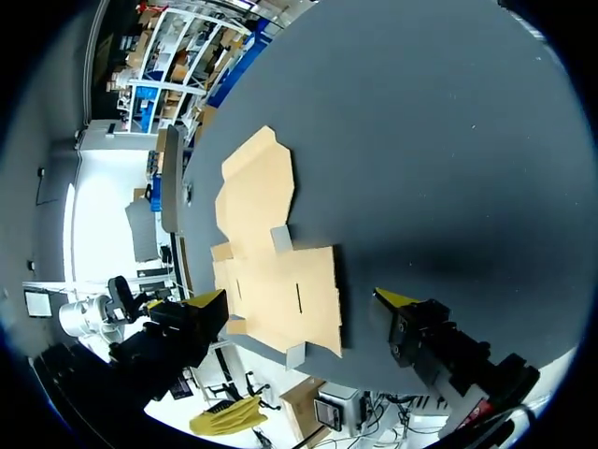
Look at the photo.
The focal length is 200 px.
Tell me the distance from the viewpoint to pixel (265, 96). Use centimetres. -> approximately 32.7cm
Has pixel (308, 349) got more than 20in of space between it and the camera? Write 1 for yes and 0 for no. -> 0
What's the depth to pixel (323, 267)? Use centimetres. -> approximately 23.3cm
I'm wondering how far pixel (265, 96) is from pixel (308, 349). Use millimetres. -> approximately 458mm
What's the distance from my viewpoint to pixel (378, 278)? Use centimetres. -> approximately 18.9cm
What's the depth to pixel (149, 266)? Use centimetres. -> approximately 241.7cm
